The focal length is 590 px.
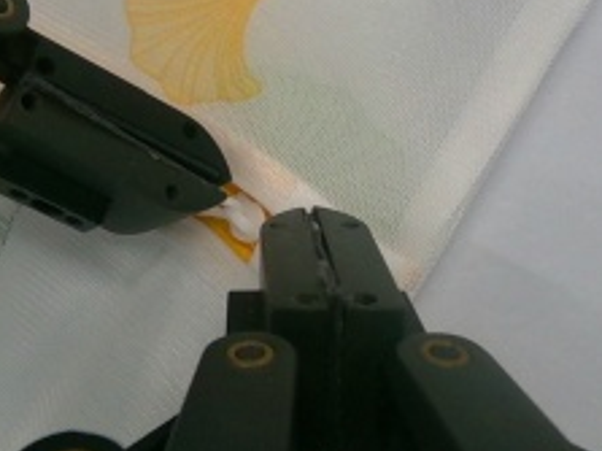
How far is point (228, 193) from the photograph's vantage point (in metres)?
0.120

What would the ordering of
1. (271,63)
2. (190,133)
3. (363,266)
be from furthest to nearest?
(271,63) → (190,133) → (363,266)

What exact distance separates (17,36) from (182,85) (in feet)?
0.144

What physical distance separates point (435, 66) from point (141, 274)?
0.076 m

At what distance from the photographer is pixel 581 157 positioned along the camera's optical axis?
0.117 m

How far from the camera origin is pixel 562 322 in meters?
0.109

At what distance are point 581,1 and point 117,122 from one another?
99 millimetres

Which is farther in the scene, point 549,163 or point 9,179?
point 549,163

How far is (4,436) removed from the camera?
11.4cm

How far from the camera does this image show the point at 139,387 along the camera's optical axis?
0.372 feet

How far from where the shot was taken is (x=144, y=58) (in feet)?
0.442

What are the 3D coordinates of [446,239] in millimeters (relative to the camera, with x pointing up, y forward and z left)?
(-3, 115, -28)

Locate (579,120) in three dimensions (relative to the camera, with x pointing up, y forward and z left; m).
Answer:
(0.021, 0.120, -0.055)

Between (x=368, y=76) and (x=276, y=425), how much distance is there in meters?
0.091

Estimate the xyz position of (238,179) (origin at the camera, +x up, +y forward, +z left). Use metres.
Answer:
(0.010, 0.122, 0.013)

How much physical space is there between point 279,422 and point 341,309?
0.059 feet

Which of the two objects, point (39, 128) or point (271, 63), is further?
point (271, 63)

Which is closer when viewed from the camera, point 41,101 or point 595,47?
point 41,101

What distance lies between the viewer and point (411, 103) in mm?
124

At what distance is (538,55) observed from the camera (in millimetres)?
124

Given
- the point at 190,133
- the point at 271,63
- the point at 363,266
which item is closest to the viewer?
the point at 363,266

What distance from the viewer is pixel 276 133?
12.5cm

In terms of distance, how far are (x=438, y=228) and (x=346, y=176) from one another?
21mm
